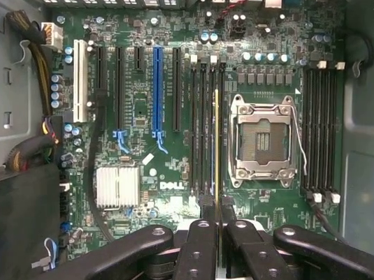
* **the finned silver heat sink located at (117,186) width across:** 4.6 cm
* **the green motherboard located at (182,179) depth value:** 30.6 cm
